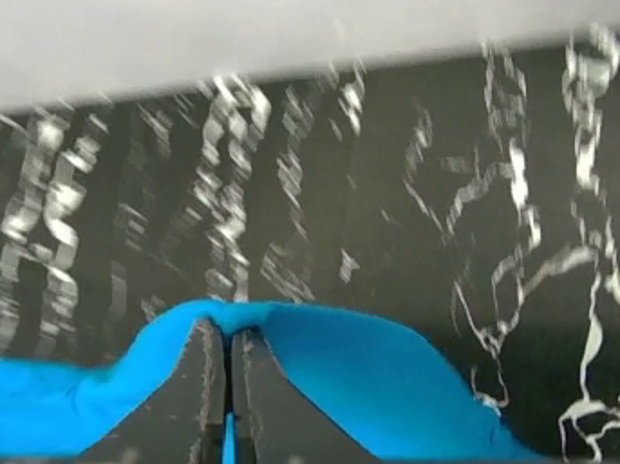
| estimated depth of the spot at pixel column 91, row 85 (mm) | 508 |
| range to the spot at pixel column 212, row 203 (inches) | 18.0 |
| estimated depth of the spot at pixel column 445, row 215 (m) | 0.401 |
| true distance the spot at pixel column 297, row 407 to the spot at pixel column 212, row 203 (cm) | 36.8 |
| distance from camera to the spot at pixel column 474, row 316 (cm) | 37.8 |
